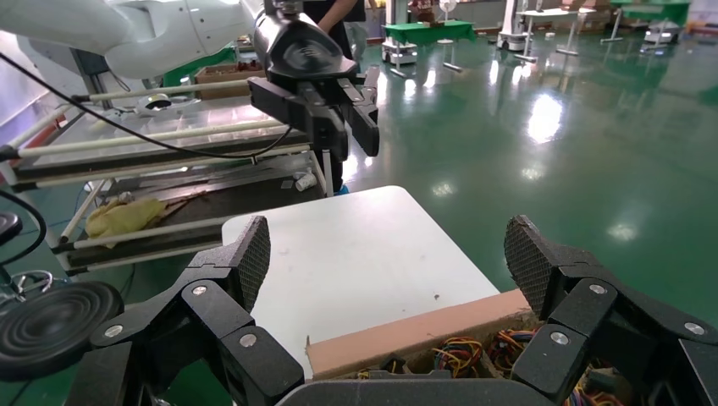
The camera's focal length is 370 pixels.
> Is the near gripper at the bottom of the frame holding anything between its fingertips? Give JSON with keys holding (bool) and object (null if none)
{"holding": false, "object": null}
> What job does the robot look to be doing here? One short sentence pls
It looks like it's about to pick bundled wires out of a cardboard box.
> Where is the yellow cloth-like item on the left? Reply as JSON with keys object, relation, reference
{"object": "yellow cloth-like item", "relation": "on", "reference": "lower shelf of the rack"}
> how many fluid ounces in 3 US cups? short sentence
Three US cups is 24 US fluid ounces.
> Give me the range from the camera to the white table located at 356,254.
34.1 inches
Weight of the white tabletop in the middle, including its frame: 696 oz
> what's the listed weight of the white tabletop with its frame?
696 oz
